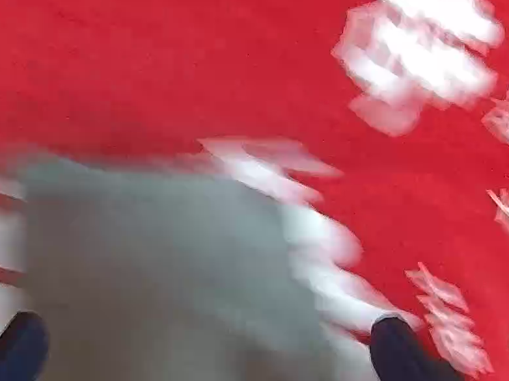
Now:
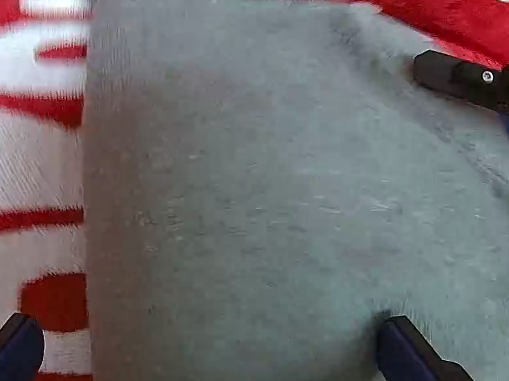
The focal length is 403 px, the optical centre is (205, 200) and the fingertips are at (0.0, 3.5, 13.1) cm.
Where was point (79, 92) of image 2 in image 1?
[22, 259]
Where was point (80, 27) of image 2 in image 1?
[18, 209]
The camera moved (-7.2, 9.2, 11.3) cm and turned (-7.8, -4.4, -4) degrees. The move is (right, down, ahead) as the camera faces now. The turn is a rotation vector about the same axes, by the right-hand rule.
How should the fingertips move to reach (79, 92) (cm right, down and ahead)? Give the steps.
Match in image 1: (22, 259)
Lens distortion: too large to triangulate
Estimated depth ≈ 18.3 cm
Right of the camera ≈ -6.1 cm
Down from the camera ≈ -5.2 cm
Offset = (right, down, depth) - fingertips = (-6.1, -5.2, 18.3) - (0.0, 3.5, 13.1) = (-6.1, -8.7, 5.2) cm
Between the fingers? no
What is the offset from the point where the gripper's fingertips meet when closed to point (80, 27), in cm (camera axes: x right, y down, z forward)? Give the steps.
Match in image 1: (18, 209)
Lens distortion: too large to triangulate
Estimated depth ≈ 20.6 cm
Right of the camera ≈ -7.1 cm
Down from the camera ≈ -9.8 cm
Offset = (right, down, depth) - fingertips = (-7.1, -9.8, 20.6) - (0.0, 3.5, 13.1) = (-7.1, -13.3, 7.5) cm
Between the fingers? no
